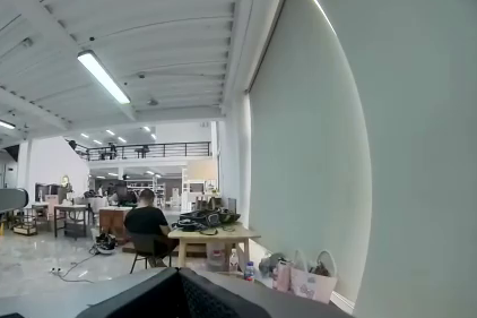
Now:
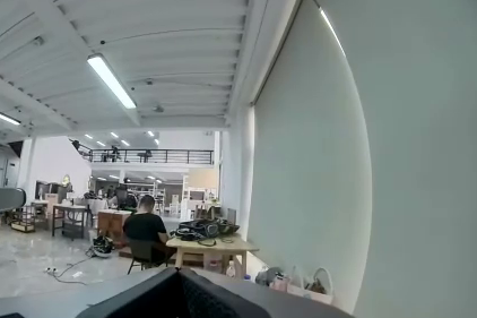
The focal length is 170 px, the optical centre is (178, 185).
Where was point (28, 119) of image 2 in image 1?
[23, 122]
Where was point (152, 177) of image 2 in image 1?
[150, 172]
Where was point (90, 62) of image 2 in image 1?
[81, 60]
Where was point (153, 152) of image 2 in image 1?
[150, 147]
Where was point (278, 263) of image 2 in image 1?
[281, 248]
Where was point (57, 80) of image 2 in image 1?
[49, 81]
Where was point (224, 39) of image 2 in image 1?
[214, 27]
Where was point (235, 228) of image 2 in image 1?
[236, 216]
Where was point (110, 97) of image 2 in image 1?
[103, 94]
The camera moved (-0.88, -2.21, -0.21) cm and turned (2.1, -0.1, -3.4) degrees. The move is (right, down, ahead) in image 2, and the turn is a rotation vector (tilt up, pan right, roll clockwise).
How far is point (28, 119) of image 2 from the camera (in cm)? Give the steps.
In image 1: (23, 122)
Lens distortion: too large to triangulate
Depth by eye ≈ 337.7 cm
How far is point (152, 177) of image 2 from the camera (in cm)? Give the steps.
In image 1: (150, 172)
Lens distortion: small
Without the rotation = (150, 172) rotated by (-2.1, 0.1, 3.4) degrees = (151, 177)
Parallax in x = 151 - 152 = -1 px, too small to triangulate
Depth by eye ≈ 488.6 cm
